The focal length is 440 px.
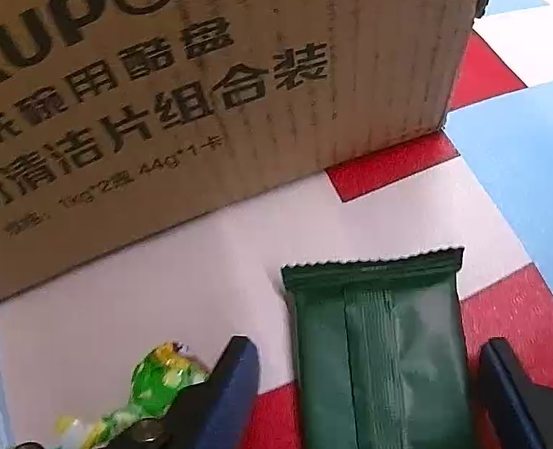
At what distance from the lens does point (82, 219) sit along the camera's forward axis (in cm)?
12.6

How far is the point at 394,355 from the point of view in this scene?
11.2cm

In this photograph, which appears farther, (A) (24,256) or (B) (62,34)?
(A) (24,256)

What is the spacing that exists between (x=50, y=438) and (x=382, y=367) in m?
0.115

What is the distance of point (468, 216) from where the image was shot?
13.8 centimetres

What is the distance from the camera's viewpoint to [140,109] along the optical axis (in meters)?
0.100

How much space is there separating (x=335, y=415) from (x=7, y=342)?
12.6 centimetres

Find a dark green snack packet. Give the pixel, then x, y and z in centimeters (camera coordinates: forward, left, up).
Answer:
[387,413], at (10.6, -2.7, -5.0)

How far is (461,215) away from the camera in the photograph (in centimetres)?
13.8

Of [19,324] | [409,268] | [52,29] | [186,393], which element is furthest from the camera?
[19,324]

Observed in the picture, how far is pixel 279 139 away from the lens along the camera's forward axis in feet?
0.417

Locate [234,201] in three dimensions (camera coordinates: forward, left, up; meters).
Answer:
(0.147, 0.014, 0.008)

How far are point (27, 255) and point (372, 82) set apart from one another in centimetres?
12.1

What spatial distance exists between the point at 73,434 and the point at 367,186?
0.119 meters

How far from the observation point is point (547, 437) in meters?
0.066

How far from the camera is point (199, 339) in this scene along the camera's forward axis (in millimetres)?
134

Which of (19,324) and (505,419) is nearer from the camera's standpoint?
(505,419)

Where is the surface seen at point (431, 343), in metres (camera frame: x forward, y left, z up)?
(0.111, -0.041, -0.032)
